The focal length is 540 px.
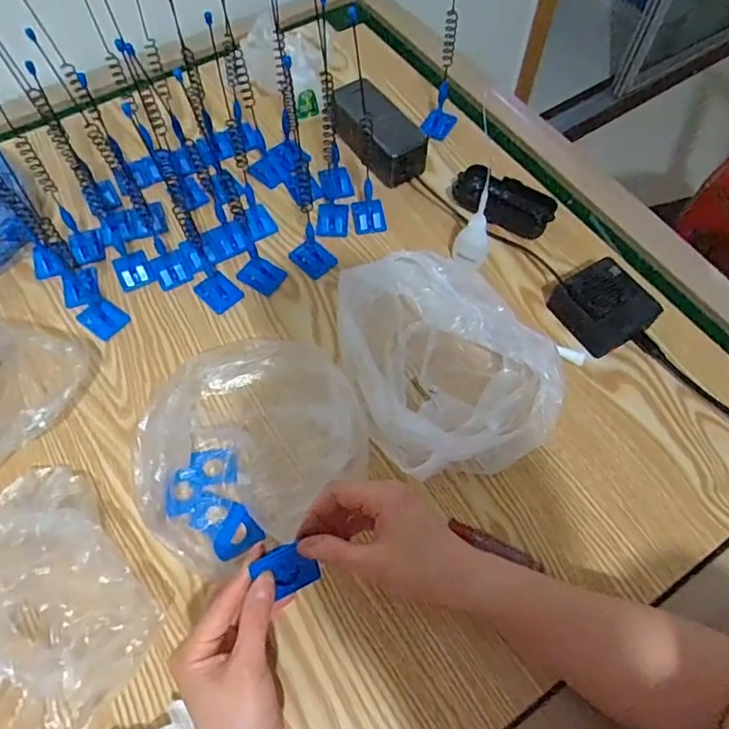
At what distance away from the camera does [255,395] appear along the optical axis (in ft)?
1.645

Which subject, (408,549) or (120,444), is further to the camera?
(120,444)

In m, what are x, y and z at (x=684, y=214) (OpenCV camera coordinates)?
(0.547, -0.256, 0.921)

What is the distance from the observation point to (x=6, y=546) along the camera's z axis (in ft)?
1.318

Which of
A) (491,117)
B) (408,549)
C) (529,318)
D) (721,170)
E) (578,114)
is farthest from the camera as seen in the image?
(578,114)

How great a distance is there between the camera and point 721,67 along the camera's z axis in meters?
1.894

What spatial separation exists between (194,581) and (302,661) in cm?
10.4

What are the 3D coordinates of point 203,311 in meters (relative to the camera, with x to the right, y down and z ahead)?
(-0.162, -0.054, 0.545)

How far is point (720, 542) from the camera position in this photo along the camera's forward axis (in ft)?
1.453

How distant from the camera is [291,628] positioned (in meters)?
0.410

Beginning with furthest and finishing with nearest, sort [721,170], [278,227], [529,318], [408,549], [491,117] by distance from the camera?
[721,170] → [491,117] → [278,227] → [529,318] → [408,549]

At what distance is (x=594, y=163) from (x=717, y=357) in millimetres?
272

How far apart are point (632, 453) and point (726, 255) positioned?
1.813 feet

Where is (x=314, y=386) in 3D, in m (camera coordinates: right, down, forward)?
(-0.044, 0.019, 0.477)

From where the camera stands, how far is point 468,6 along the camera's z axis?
48.93 inches

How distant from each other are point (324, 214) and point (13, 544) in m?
0.413

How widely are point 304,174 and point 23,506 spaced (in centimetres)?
43.6

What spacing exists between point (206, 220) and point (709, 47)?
81.85 inches

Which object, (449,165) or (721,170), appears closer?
(449,165)

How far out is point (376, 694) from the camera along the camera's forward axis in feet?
1.288

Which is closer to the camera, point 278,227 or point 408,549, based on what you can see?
point 408,549

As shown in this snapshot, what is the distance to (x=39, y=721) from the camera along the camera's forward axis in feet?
1.237

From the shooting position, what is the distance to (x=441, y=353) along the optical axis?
20.40 inches
